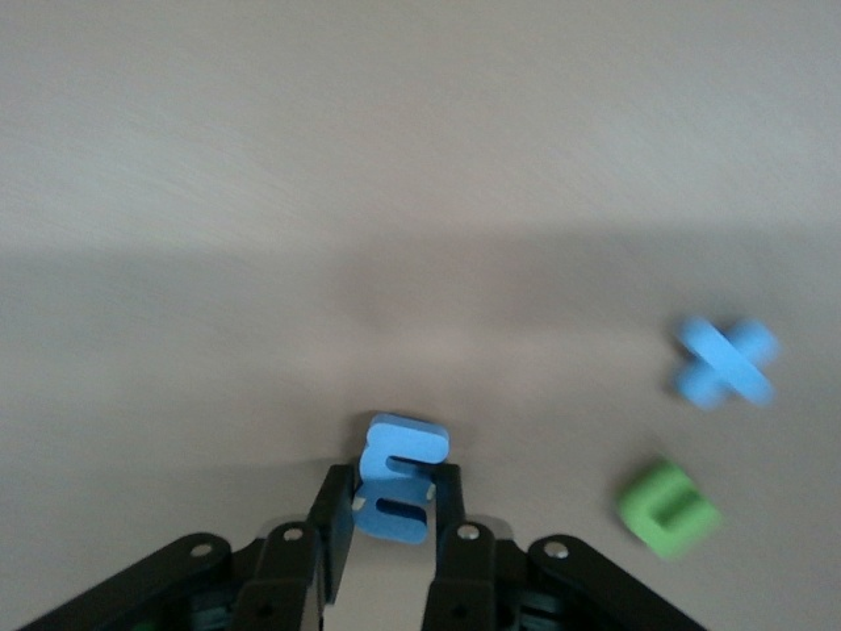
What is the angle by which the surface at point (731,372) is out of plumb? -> 83 degrees
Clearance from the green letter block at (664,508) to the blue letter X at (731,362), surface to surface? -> 20 millimeters
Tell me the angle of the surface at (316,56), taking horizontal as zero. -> 0 degrees
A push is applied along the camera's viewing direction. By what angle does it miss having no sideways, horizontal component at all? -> 9 degrees
